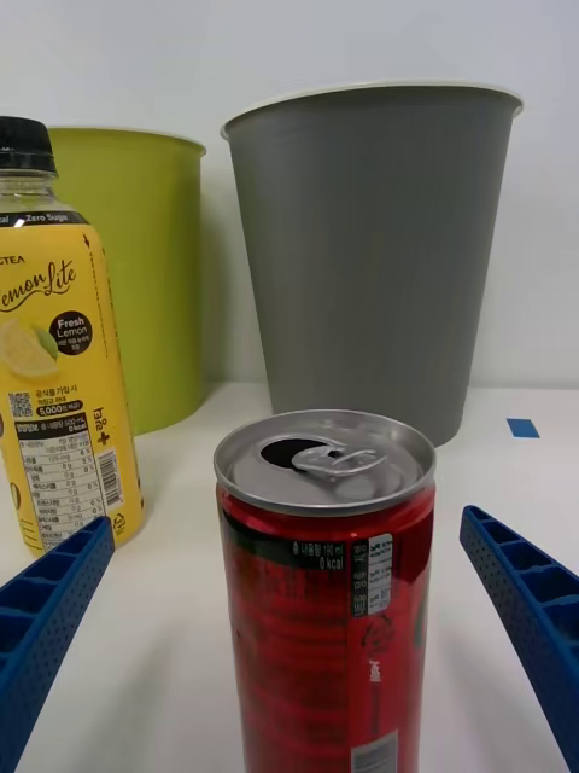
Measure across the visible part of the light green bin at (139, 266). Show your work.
True span ≈ 22.7 cm
Edge pixels: (126, 131), (140, 434)
Apparent span = √((140 - 126)² + (434 - 131)²) = 303 px
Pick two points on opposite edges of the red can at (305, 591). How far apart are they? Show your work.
True span ≈ 4.7 cm
Edge pixels: (228, 591), (428, 591)
Apparent span = 428 - 228 = 200 px
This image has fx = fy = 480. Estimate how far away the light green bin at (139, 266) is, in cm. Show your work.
Depth = focal length · true span / apparent span = 480 · 22.7 / 303 = 36.0 cm
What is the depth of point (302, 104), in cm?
25.8
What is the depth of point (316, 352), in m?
0.324
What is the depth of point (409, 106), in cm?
25.0
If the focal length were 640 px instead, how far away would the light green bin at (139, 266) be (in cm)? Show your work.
Depth = focal length · true span / apparent span = 640 · 22.7 / 303 = 47.9 cm
